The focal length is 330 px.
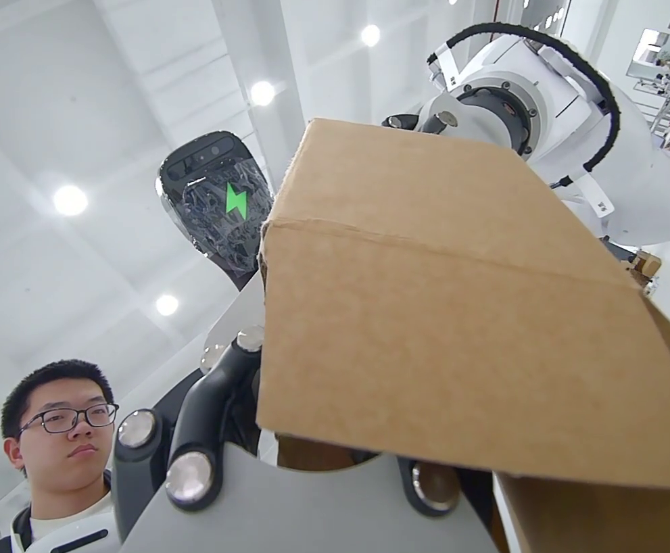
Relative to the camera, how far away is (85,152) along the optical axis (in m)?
2.83

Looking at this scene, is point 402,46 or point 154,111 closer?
point 154,111

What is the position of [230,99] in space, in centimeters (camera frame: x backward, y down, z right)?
(-334.9, -191.4, -117.3)

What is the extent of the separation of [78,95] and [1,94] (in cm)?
56.4

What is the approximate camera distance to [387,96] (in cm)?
468.7

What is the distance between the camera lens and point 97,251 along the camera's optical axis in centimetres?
323.6

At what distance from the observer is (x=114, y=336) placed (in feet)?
12.25

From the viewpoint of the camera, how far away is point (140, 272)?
11.785 ft

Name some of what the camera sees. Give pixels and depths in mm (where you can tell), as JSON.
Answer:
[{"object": "green lightning-bolt symbol", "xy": [234, 199], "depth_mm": 455}, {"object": "carton", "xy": [442, 320]}]

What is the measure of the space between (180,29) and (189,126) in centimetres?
88.1

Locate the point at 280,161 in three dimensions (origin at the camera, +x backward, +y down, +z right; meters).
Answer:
(-4.060, -1.457, -0.755)

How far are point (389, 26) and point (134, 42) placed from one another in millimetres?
3210

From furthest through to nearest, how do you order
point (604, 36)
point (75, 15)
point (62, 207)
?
point (604, 36), point (62, 207), point (75, 15)

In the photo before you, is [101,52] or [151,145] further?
[151,145]

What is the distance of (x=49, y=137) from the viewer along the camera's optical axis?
8.593ft

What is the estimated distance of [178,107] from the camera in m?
3.09

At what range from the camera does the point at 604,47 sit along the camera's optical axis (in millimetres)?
5030

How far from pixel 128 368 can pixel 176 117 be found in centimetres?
312.7
